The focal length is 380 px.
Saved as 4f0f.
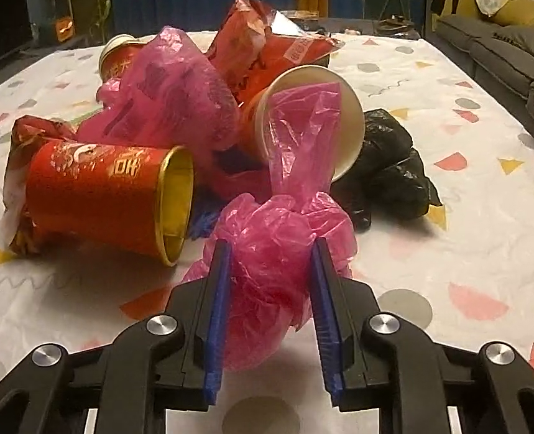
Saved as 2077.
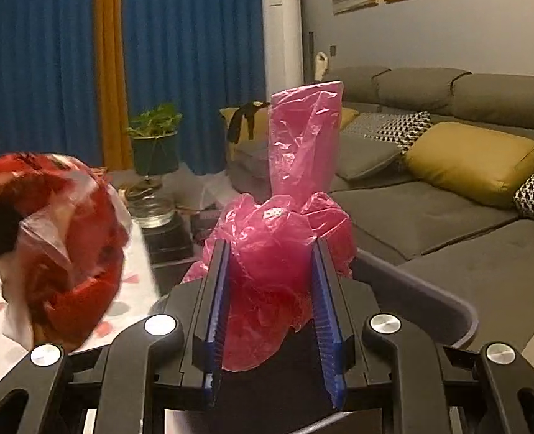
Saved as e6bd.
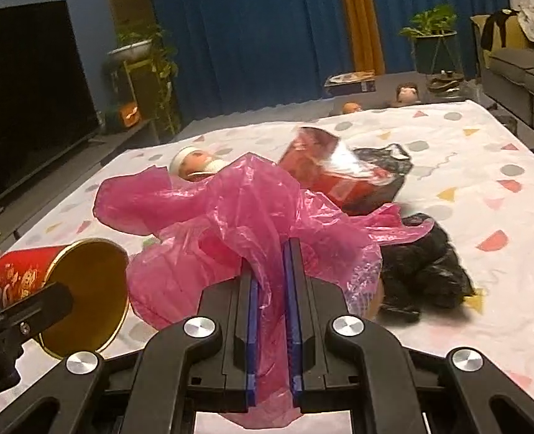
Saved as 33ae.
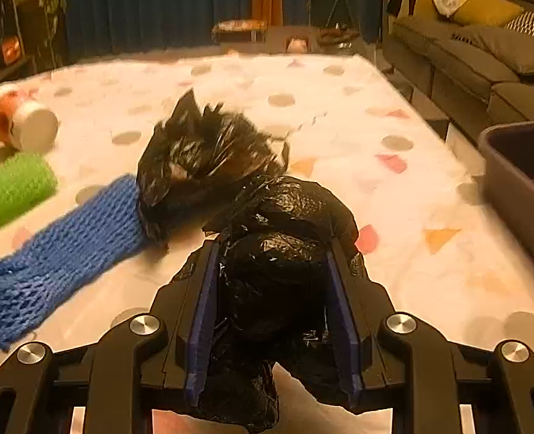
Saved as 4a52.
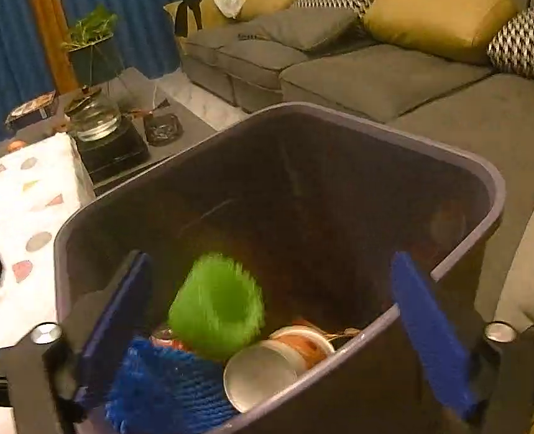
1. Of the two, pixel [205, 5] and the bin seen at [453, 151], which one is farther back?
pixel [205, 5]
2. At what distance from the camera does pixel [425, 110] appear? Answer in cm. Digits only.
94.5
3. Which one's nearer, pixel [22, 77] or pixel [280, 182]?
pixel [280, 182]
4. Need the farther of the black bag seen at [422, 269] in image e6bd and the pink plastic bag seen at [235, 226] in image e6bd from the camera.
black bag
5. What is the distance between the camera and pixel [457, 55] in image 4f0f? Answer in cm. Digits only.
196.3
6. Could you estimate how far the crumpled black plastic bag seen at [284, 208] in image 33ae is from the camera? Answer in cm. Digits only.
12.0
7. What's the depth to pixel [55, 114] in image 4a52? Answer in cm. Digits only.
146.4
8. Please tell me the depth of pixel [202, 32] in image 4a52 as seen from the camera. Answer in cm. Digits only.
225.4
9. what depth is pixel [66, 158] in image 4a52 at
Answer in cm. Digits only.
47.2
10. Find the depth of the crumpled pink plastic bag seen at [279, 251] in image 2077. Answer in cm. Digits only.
12.4
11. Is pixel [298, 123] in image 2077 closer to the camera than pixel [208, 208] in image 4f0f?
yes
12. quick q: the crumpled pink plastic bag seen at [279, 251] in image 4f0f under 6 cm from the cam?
no
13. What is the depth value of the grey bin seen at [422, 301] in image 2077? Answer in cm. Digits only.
30.3
